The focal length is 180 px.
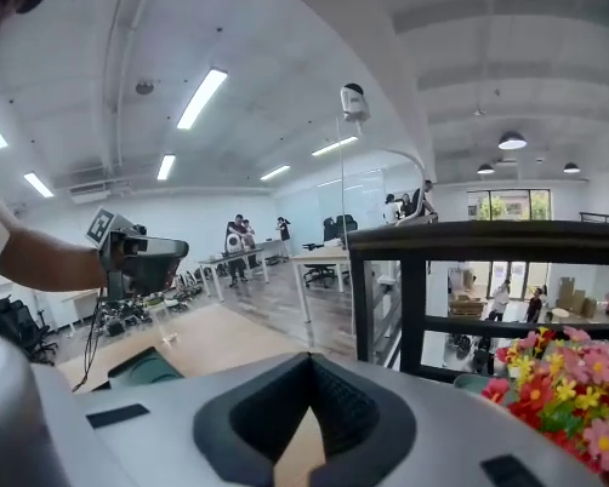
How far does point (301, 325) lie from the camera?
6.192 ft

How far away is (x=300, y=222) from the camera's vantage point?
6035 mm

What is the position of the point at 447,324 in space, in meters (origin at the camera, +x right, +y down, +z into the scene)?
(0.352, 0.190, 0.350)

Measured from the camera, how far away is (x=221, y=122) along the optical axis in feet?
11.722

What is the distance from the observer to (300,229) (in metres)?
6.066

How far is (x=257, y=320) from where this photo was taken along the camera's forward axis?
2.148 meters

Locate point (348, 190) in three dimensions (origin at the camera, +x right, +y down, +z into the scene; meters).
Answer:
(1.241, -1.515, 5.085)

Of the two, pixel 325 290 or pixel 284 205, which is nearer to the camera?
pixel 325 290

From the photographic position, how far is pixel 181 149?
406.4 cm

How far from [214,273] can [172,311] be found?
3.632 ft

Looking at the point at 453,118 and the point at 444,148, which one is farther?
the point at 444,148

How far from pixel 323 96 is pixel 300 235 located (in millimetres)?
3976

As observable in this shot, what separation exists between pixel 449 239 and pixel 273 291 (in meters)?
3.146

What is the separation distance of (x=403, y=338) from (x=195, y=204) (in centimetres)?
624.2

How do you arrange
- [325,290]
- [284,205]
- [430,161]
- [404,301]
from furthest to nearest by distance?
[284,205] > [430,161] > [325,290] > [404,301]

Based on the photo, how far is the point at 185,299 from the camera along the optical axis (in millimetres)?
3358

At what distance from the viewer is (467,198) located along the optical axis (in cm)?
514.9

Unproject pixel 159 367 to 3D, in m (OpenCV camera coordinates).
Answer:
(-0.310, 0.249, 0.275)

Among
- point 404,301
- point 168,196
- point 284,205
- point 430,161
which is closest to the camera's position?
point 404,301

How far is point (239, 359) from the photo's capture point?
0.395 meters

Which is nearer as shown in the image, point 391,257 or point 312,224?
point 391,257

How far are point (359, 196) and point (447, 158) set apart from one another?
3.995 metres

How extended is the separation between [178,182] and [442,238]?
613.9cm
